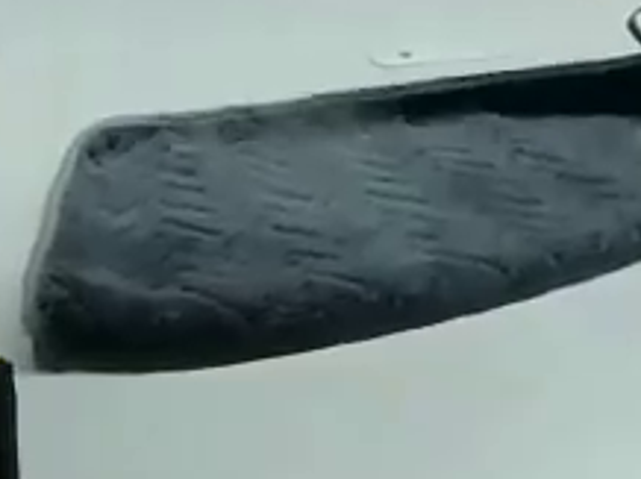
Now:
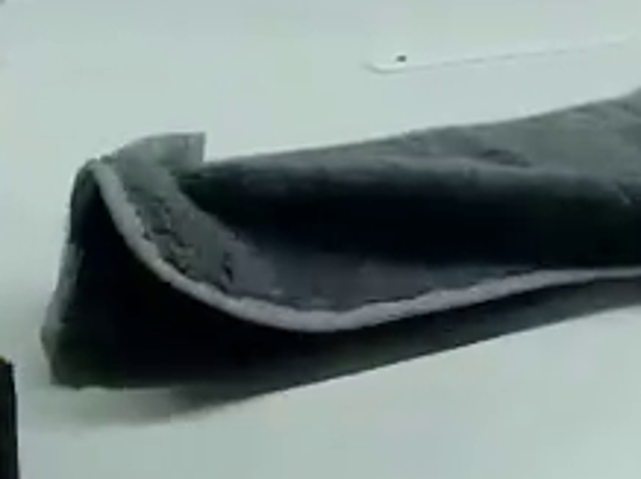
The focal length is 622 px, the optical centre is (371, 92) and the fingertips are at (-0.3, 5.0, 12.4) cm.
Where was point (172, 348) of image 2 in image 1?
[160, 332]
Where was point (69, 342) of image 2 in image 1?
[51, 328]
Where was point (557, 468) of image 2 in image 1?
[554, 456]
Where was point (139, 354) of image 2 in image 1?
[126, 338]
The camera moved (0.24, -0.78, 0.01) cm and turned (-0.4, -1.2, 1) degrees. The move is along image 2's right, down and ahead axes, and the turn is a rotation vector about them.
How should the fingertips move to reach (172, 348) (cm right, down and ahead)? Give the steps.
Match in image 1: (160, 332)
Lens distortion: too large to triangulate
Estimated depth ≈ 20.8 cm
Right of the camera ≈ -7.4 cm
Down from the camera ≈ 9.5 cm
From the fingertips = (right, down, depth) - fingertips = (-7.4, 9.5, 20.8) - (-0.3, 5.0, 12.4) = (-7.1, 4.5, 8.4) cm
Between the fingers? no
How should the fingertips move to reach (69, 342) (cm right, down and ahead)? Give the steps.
Match in image 1: (51, 328)
Lens distortion: too large to triangulate
Estimated depth ≈ 20.0 cm
Right of the camera ≈ -11.4 cm
Down from the camera ≈ 9.4 cm
From the fingertips = (right, down, depth) - fingertips = (-11.4, 9.4, 20.0) - (-0.3, 5.0, 12.4) = (-11.1, 4.4, 7.6) cm
Between the fingers? no
